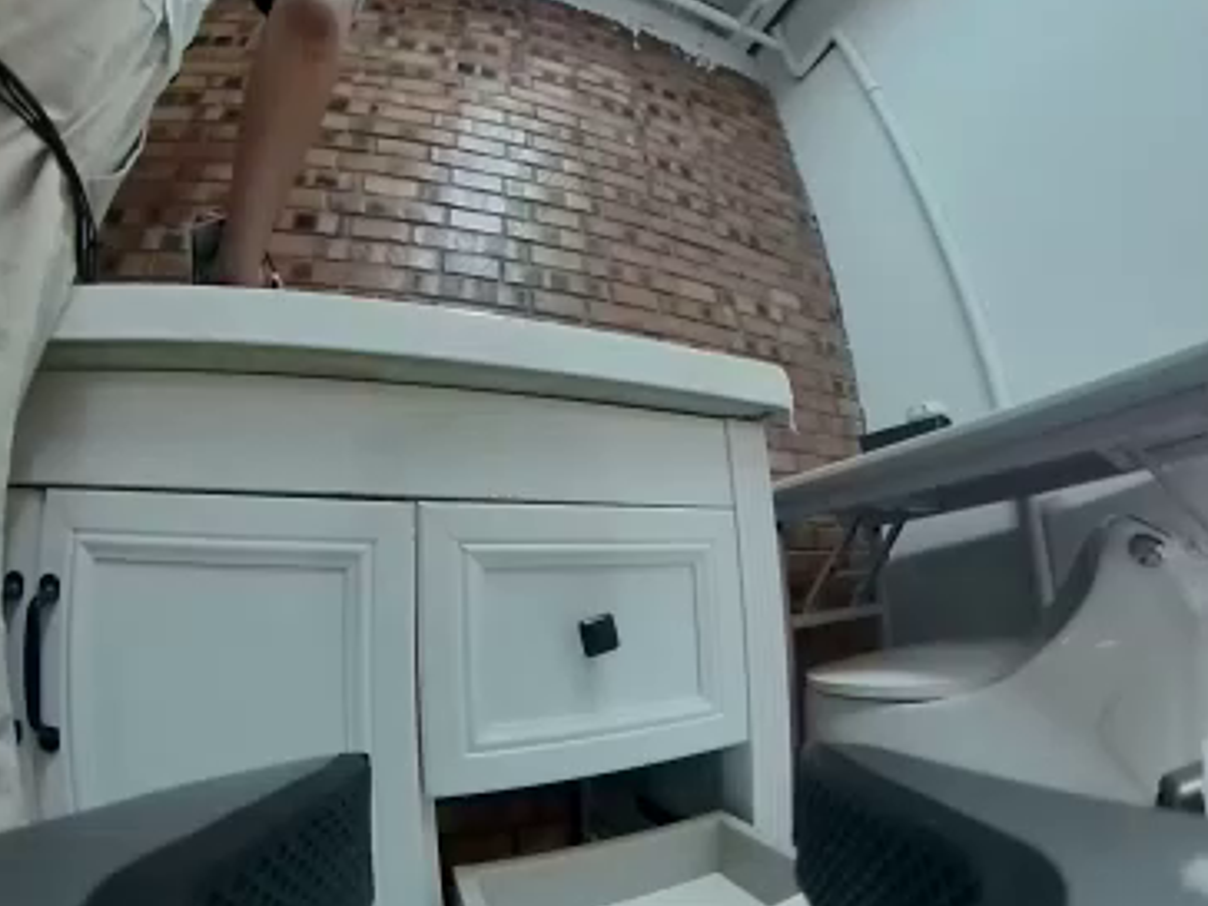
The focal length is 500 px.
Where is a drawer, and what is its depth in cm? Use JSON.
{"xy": [575, 632], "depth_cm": 39.3}
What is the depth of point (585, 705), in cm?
38.3
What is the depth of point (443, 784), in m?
0.333
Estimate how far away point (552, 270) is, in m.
0.975
